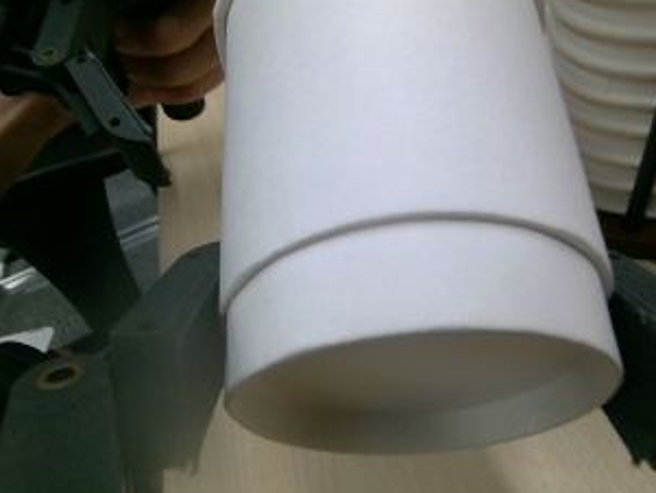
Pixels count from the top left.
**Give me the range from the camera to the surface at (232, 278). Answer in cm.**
6.5 cm

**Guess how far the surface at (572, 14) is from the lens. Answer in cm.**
15.5 cm

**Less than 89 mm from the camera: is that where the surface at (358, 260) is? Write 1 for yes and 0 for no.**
1

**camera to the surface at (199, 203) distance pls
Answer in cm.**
30.4 cm

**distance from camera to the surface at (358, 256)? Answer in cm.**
5.3 cm

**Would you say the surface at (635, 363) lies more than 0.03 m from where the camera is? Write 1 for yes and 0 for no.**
1

